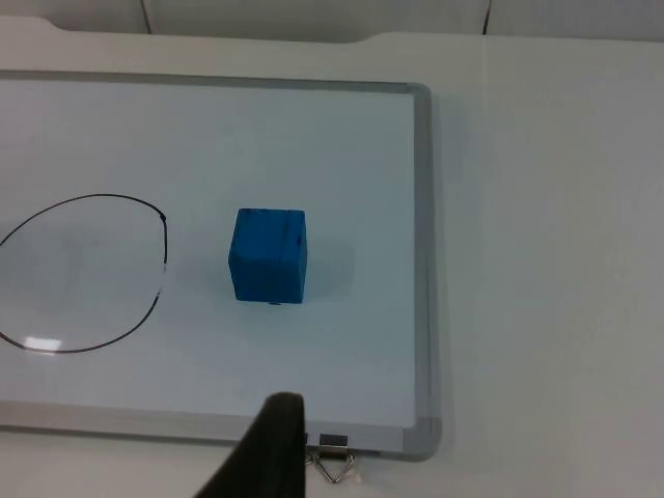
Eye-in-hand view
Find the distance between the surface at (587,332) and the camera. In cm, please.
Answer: Estimated at 46cm.
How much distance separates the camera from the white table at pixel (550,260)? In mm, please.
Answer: Looks like 504mm.
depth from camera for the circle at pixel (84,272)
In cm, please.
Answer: Close to 50cm.
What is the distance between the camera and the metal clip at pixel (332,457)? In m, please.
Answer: 0.40m, roughly.
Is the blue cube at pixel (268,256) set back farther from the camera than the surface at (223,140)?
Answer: No.
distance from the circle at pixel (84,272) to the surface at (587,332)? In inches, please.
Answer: roughly 15in
